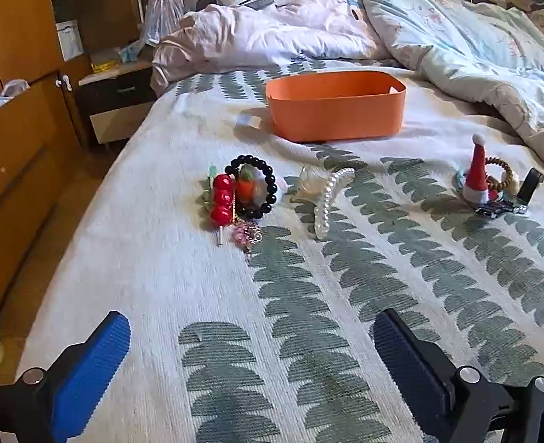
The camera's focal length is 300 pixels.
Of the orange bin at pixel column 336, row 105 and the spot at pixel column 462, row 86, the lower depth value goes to the orange bin at pixel column 336, row 105.
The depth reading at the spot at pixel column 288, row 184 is 0.328 metres.
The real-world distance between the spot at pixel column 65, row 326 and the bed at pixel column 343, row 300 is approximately 0.221 metres.
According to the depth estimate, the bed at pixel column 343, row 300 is 0.211 metres from the camera.
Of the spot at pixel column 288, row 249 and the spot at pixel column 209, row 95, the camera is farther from the spot at pixel column 209, row 95.
